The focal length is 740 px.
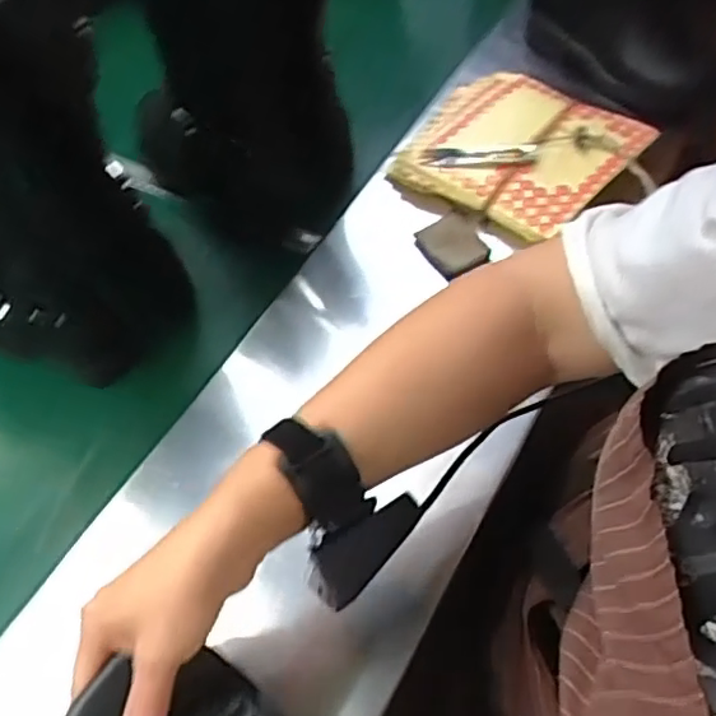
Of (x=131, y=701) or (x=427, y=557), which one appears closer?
(x=131, y=701)

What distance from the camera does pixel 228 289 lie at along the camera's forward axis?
2.316 feet

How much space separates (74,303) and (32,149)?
16.8 centimetres

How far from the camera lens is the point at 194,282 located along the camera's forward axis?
68.3cm

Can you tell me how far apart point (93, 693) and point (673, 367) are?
12.40 inches

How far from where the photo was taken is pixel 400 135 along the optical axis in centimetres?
81.4

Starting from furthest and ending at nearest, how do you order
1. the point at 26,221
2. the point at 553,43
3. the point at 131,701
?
the point at 553,43 → the point at 26,221 → the point at 131,701

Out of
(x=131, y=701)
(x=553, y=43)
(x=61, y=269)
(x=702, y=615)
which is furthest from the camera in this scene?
(x=553, y=43)

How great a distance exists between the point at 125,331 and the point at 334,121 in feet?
1.002

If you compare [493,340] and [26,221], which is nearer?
[493,340]

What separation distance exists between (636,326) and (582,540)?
21.4 centimetres

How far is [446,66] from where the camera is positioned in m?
1.844

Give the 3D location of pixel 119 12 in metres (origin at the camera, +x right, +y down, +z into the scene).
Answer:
(-0.235, -0.340, 0.725)

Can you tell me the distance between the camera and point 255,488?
14.69 inches

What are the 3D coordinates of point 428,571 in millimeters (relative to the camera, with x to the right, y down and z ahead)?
(50, 150, 518)

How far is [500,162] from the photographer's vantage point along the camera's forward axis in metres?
0.686

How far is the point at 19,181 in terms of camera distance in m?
0.471

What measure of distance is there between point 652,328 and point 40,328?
45.3 centimetres

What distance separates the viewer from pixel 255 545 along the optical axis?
383 mm

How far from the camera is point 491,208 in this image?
0.671 m

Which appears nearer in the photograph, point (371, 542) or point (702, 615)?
point (702, 615)

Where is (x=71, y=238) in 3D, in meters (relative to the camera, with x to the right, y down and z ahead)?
(-0.209, -0.087, 0.539)

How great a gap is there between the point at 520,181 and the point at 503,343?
310mm
